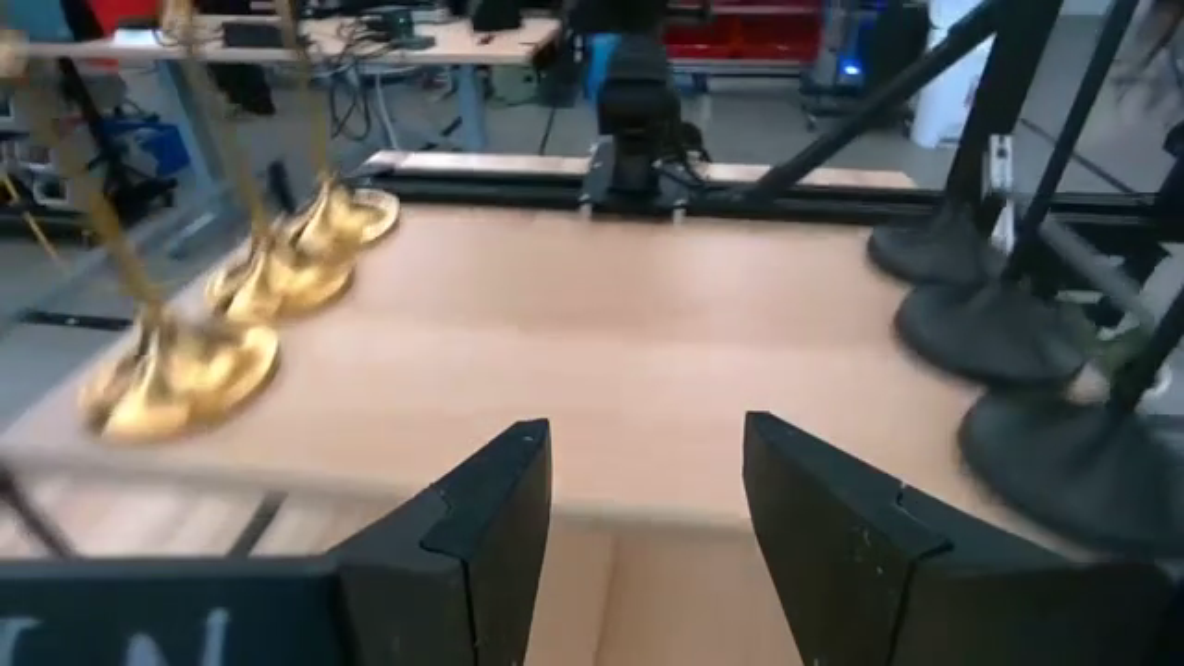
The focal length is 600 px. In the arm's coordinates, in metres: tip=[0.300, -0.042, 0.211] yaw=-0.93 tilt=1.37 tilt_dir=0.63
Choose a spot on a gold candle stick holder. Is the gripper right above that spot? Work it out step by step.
Gold candle stick holder: at (195, 369)
Going straight down, the gripper lands at: (632, 653)
Gap right in the picture ≈ -0.157 m
Gap up in the picture ≈ 0.097 m
Picture right, in the arm's axes = (cos(yaw), sin(yaw)) = (cos(-0.93), sin(-0.93)) = (0.598, -0.802)
Picture up, in the arm's axes = (-sin(yaw), cos(yaw)) = (0.802, 0.598)
Move = gap right · picture right + gap up · picture up = -0.157 · (0.598, -0.802) + 0.097 · (0.802, 0.598) = (-0.016, 0.184) m
Target = tip + move = (0.300, -0.042) + (-0.016, 0.184) = (0.284, 0.142) m
Distance to move = √((-0.016)² + 0.184²) = 0.185 m
Lined up (within 0.02 m)? 0.185 ≥ 0.02, so no
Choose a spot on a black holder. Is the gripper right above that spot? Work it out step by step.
Black holder: at (985, 330)
Going straight down, the gripper lands at: (632, 653)
Gap right in the picture ≈ 0.145 m
Gap up in the picture ≈ 0.119 m
Picture right, in the arm's axes = (cos(yaw), sin(yaw)) = (cos(-0.93), sin(-0.93)) = (0.598, -0.802)
Picture up, in the arm's axes = (-sin(yaw), cos(yaw)) = (0.802, 0.598)
Move = gap right · picture right + gap up · picture up = 0.145 · (0.598, -0.802) + 0.119 · (0.802, 0.598) = (0.182, -0.045) m
Target = tip + move = (0.300, -0.042) + (0.182, -0.045) = (0.482, -0.087) m
Distance to move = √(0.182² + (-0.045)²) = 0.187 m
Lined up (within 0.02 m)? 0.187 ≥ 0.02, so no
